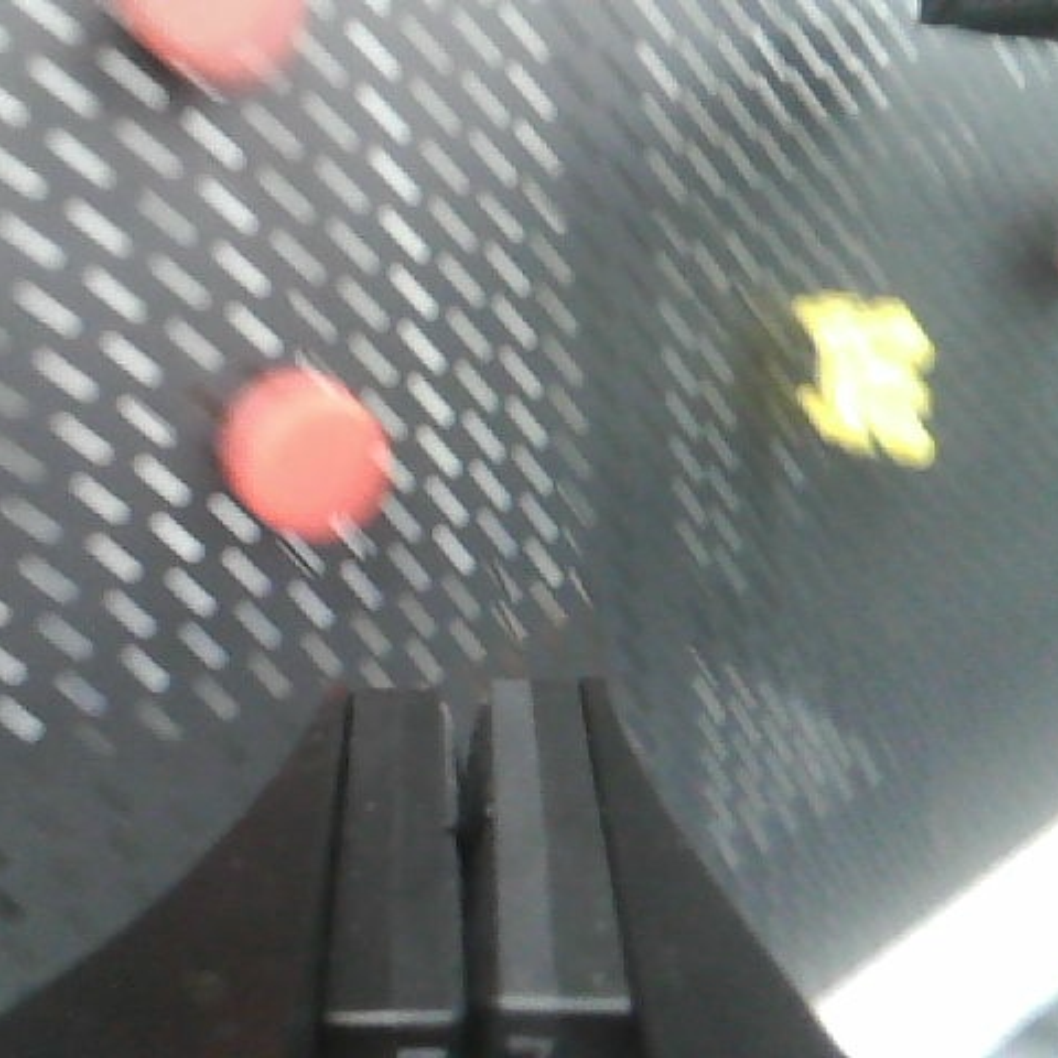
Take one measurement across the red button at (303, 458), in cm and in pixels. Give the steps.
True size ~ 3.9 cm
Edge pixels: (251, 511), (360, 402)
Apparent size = sqrt((360 - 251)**2 + (511 - 402)**2) = 154 px
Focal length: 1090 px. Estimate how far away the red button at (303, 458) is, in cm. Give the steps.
Depth = focal length * true size / apparent size = 1090 * 3.9 / 154 = 27.6 cm
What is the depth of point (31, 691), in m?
0.268
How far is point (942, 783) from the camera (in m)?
0.509
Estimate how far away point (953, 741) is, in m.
0.506
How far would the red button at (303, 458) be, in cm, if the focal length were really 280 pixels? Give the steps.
Depth = focal length * true size / apparent size = 280 * 3.9 / 154 = 7.1 cm
